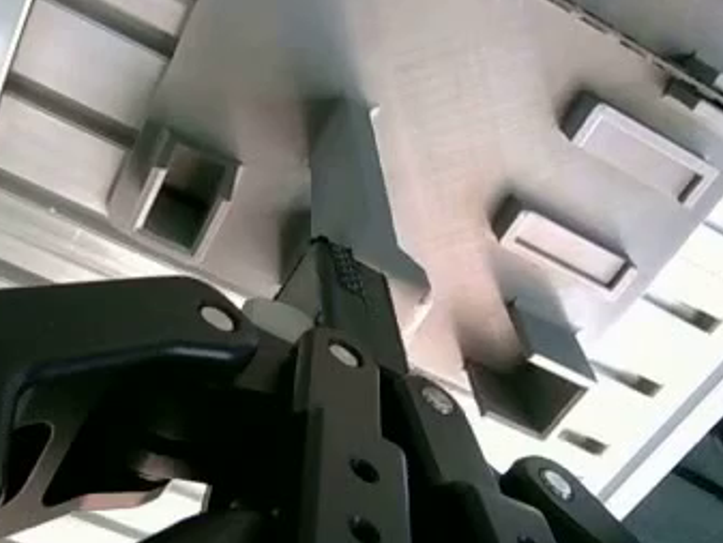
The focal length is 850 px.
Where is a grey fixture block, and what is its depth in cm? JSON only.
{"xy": [599, 129], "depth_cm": 31.4}
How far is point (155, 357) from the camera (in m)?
0.106
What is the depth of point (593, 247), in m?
0.342
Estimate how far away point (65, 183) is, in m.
0.347
